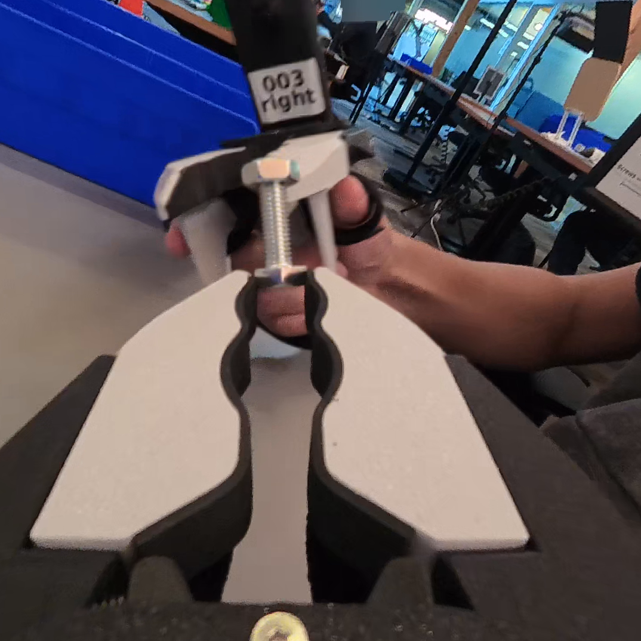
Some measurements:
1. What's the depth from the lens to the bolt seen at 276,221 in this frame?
Roughly 13.2 centimeters.
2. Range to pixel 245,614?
Roughly 5.2 centimeters.
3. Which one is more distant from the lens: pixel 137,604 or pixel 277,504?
Pixel 277,504.
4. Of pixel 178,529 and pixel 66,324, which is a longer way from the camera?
Pixel 66,324.
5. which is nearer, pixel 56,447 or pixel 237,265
Pixel 56,447.
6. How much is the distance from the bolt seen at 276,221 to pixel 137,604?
Roughly 10.0 centimeters.
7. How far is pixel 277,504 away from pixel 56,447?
Roughly 17.0 centimeters.
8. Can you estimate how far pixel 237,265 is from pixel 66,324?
Roughly 10.1 centimeters.
